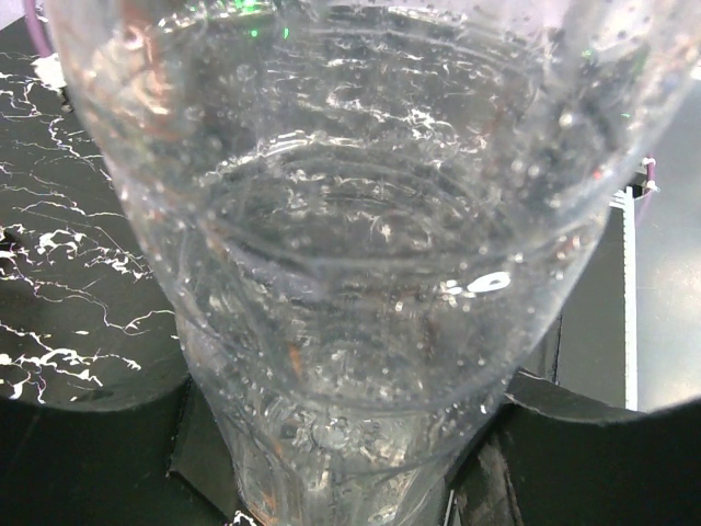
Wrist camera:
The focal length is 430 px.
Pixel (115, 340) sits 0.36 m from the camera.
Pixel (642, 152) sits 0.52 m from the camera.
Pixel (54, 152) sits 0.48 m from the camera.
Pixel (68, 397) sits 0.34 m from the camera.
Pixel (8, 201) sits 0.44 m from the camera.
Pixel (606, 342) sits 0.38 m from the camera.
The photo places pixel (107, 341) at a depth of 0.36 m.
